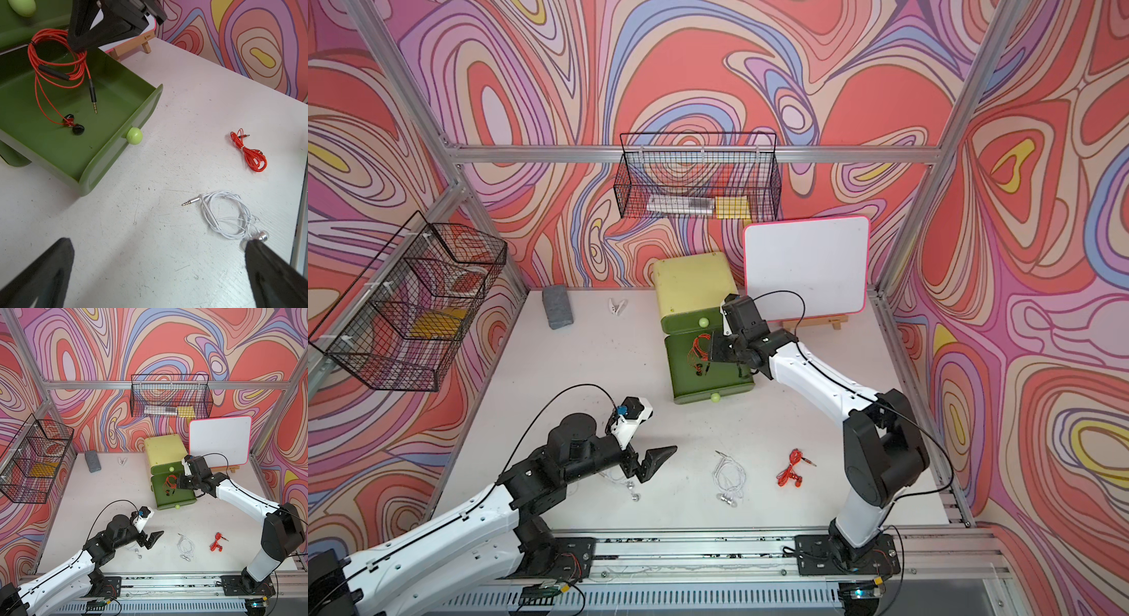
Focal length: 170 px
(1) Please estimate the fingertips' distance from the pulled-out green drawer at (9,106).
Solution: 263 millimeters
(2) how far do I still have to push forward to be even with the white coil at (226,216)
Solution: 135 millimeters
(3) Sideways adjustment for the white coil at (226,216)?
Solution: right 99 millimeters
